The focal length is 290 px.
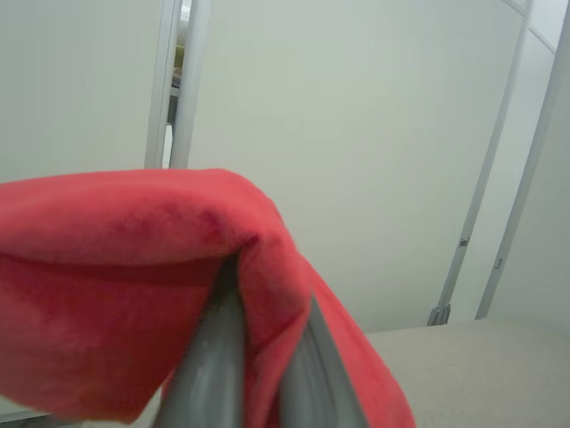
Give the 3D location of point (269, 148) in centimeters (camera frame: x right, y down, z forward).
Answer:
(-3.7, -14.8, 65.6)

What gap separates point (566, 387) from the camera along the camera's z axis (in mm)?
435

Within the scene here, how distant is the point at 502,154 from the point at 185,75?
104.6 cm

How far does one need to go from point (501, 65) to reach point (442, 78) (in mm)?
313

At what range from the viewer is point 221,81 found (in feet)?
1.838

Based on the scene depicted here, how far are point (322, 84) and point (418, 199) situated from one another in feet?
1.714

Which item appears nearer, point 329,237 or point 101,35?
point 101,35

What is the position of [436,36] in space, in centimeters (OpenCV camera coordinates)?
(40.9, -48.0, 79.2)

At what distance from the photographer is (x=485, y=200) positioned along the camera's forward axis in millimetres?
1085

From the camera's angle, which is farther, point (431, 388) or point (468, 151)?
point (468, 151)

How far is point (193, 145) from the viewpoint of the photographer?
0.572 m

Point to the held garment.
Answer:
(65,285)

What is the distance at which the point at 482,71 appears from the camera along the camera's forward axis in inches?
36.93

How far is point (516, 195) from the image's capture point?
3.186 feet

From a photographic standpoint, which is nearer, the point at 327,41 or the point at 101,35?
the point at 101,35

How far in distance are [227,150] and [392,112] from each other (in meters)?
0.475

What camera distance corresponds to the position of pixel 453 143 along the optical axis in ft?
3.191

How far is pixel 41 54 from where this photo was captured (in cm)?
40.7
